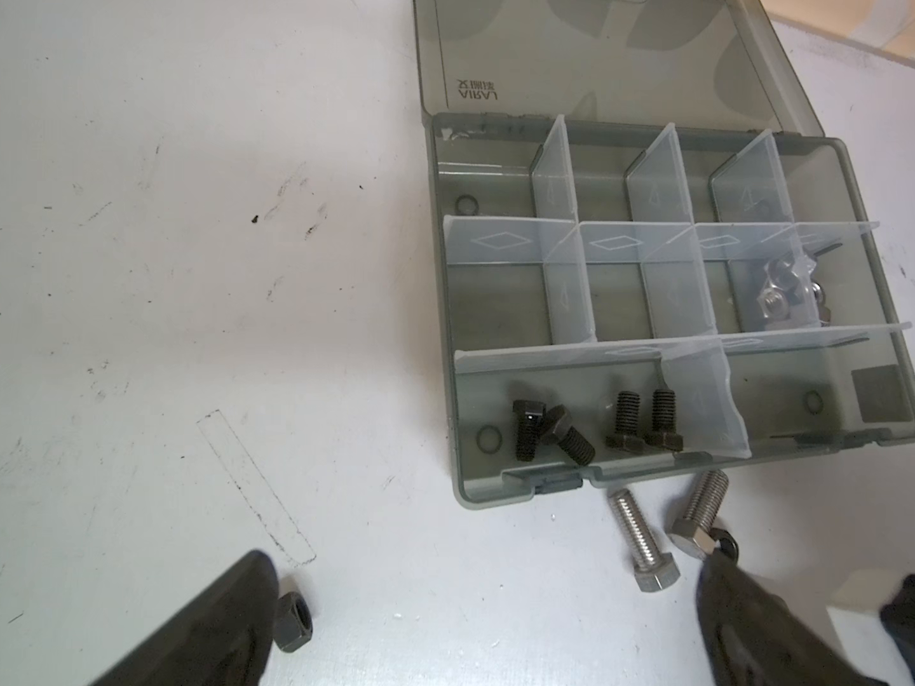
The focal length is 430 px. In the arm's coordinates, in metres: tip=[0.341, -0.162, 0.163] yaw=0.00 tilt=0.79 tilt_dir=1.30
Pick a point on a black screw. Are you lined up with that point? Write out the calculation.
Black screw: at (559, 432)
Where the gripper would land if lowered straight down: (417, 514)
Gap right in the image ≈ 0.074 m
Gap up in the image ≈ 0.041 m
Image right, in the arm's axes = (cos(yaw), sin(yaw)) = (cos(0.00), sin(0.00)) = (1.000, 0.000)
Image up, in the arm's axes = (-sin(yaw), cos(yaw)) = (0.000, 1.000)
Move = gap right * image right + gap up * image up = 0.074 * (1.000, 0.000) + 0.041 * (0.000, 1.000) = (0.074, 0.041) m
Target = tip + move = (0.341, -0.162) + (0.074, 0.041) = (0.415, -0.121) m
Distance to move = sqrt(0.074^2 + 0.041^2) = 0.085 m
Lined up (within 0.02 m)? 0.085 >= 0.02, so no
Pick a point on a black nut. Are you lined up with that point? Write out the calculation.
Black nut: at (292, 617)
Where the gripper would land if lowered straight down: (417, 514)
Gap right in the image ≈ -0.058 m
Gap up in the image ≈ -0.039 m
Image right, in the arm's axes = (cos(yaw), sin(yaw)) = (cos(0.00), sin(0.00)) = (1.000, 0.000)
Image up, in the arm's axes = (-sin(yaw), cos(yaw)) = (0.000, 1.000)
Move = gap right * image right + gap up * image up = -0.058 * (1.000, 0.000) + (-0.039) * (0.000, 1.000) = (-0.058, -0.039) m
Target = tip + move = (0.341, -0.162) + (-0.058, -0.039) = (0.283, -0.201) m
Distance to move = sqrt((-0.058)^2 + (-0.039)^2) = 0.070 m
Lined up (within 0.02 m)? 0.070 >= 0.02, so no
